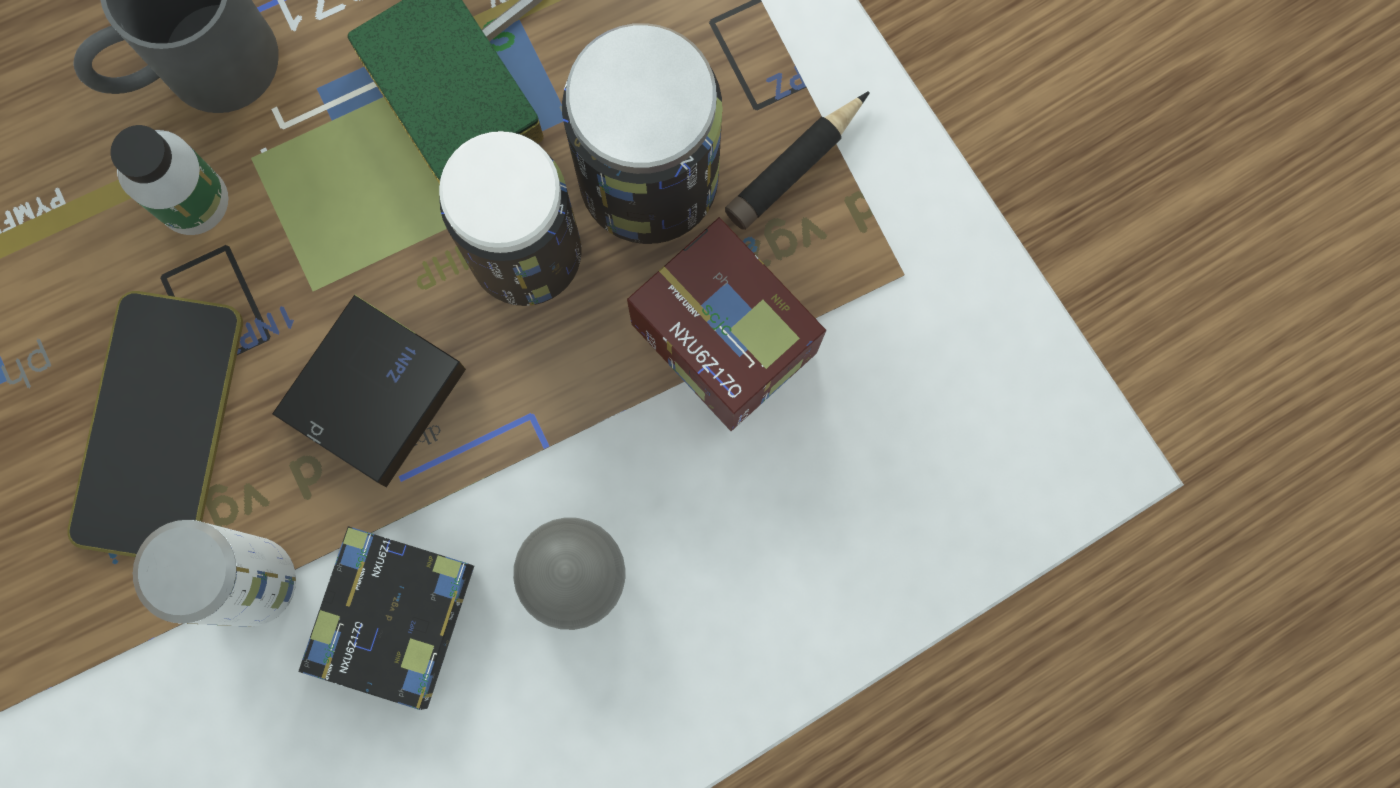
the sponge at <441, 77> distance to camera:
0.956 m
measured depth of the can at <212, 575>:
0.815 m
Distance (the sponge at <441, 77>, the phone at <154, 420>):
0.268 m
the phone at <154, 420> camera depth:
0.955 m
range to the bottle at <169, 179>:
0.904 m
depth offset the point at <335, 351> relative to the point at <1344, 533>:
-0.817 m
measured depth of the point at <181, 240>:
0.981 m
